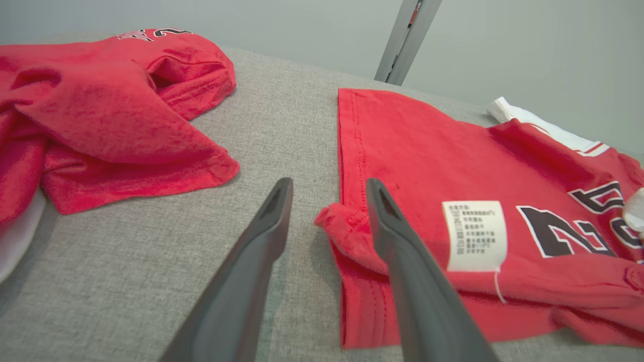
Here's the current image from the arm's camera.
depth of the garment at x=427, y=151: 210 mm.
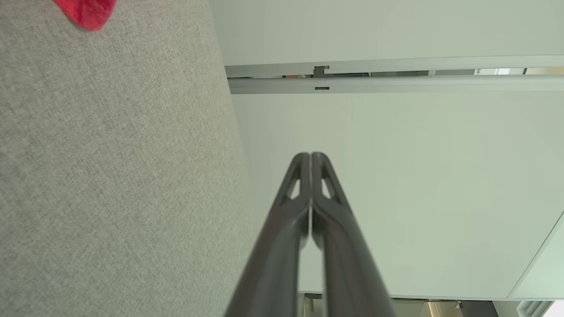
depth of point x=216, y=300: 336 mm.
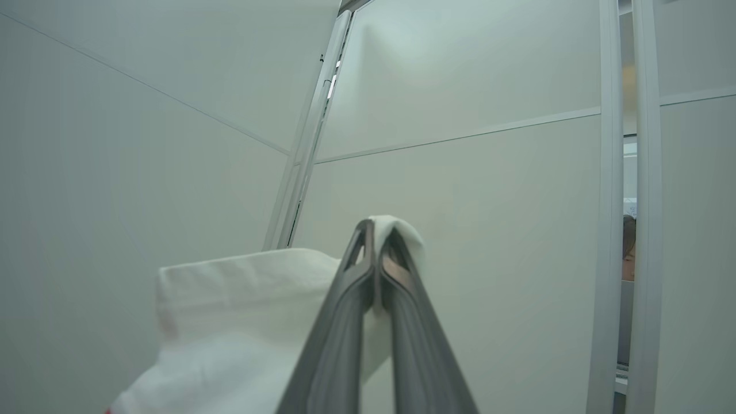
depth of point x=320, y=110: 781 mm.
